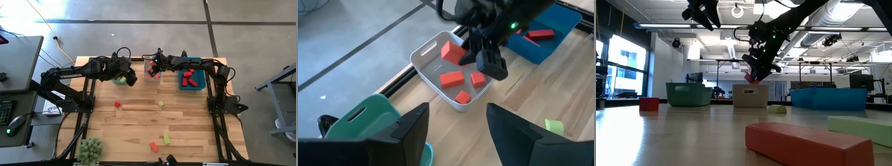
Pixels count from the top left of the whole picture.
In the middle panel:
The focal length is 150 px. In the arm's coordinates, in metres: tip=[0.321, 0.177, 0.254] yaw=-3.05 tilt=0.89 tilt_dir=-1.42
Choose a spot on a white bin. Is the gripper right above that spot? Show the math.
White bin: at (431, 69)
Going straight down, the gripper lands at: (461, 152)
Gap right in the image ≈ -0.077 m
Gap up in the image ≈ 0.223 m
Image right, in the arm's axes = (cos(yaw), sin(yaw)) = (cos(-3.05), sin(-3.05)) = (-0.996, -0.091)
Image up, in the arm's axes = (-sin(yaw), cos(yaw)) = (0.091, -0.996)
Move = gap right × image right + gap up × image up = -0.077 × (-0.996, -0.091) + 0.223 × (0.091, -0.996) = (0.097, -0.215) m
New position = tip + move = (0.321, 0.177) + (0.097, -0.215) = (0.418, -0.038) m
Length of the move = √(0.097² + (-0.215)²) = 0.236 m
Lined up (within 0.02 m)? 0.236 ≥ 0.02, so no
